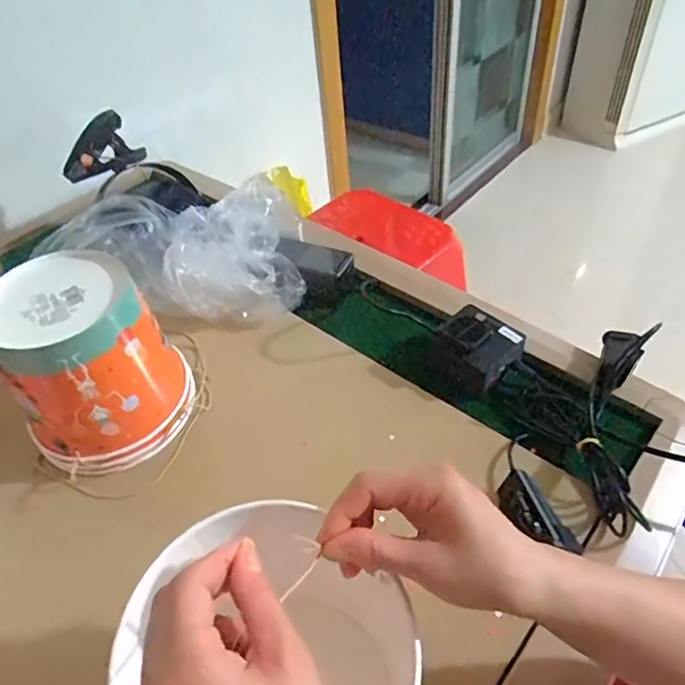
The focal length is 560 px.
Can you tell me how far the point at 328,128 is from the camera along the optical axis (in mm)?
1425

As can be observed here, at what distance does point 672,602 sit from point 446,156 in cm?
216.9

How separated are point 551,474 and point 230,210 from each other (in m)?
0.471

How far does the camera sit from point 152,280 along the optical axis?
68.3cm

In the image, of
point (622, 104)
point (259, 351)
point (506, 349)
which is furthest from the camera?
point (622, 104)

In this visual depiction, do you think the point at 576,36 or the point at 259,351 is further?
the point at 576,36

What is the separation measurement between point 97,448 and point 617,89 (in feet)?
8.768

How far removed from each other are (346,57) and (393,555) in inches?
102.66

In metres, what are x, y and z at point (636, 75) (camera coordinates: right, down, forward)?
(1.235, -1.124, 2.353)

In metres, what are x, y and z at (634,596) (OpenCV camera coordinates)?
(0.159, 0.139, 0.305)

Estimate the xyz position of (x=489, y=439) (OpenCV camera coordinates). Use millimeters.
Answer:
(139, 92, 531)

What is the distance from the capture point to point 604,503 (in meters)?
0.469

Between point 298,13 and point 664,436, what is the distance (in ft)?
3.857

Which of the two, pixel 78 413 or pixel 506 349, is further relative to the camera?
pixel 506 349

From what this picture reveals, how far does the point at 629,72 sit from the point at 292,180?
73.79 inches

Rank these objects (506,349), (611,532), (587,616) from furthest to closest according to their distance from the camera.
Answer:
(506,349), (611,532), (587,616)

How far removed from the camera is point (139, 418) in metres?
0.516

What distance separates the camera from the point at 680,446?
50.9 cm

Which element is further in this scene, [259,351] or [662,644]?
[259,351]

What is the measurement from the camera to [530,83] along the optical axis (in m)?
2.422

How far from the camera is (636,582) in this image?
1.039 feet

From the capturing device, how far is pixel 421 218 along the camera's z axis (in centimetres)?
109.1

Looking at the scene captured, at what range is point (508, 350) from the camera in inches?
22.41
